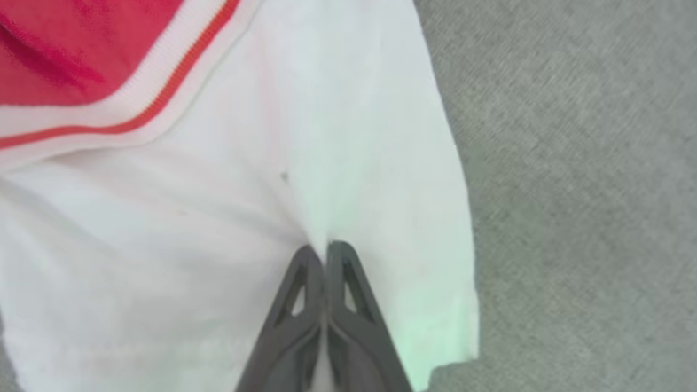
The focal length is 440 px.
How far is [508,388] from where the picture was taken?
0.537 ft

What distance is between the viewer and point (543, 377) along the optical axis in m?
0.17

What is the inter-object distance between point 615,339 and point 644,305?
17mm

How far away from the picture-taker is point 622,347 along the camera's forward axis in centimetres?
17.3

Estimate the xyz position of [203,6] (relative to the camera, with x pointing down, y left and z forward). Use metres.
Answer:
(-0.053, 0.041, 0.118)

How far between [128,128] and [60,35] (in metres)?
0.03

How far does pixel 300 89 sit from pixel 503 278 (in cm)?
9.6

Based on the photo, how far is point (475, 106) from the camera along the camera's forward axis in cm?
14.7

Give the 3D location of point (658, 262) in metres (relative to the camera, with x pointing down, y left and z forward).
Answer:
(0.025, -0.116, 0.173)

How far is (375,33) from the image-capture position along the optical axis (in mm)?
127

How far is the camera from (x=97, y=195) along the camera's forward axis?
0.387 ft

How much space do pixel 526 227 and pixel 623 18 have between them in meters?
0.08

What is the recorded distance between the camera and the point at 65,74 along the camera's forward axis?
118mm

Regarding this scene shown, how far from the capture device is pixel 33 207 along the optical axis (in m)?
0.12

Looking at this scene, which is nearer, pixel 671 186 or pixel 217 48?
pixel 217 48

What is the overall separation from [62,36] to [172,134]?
41 millimetres

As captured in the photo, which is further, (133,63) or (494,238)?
(494,238)

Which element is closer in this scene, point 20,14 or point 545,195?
point 20,14

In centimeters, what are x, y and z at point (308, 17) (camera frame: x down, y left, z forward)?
(-4.8, 1.1, 11.7)

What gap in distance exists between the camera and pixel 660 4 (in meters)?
0.16

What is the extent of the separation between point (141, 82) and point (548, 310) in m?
0.15
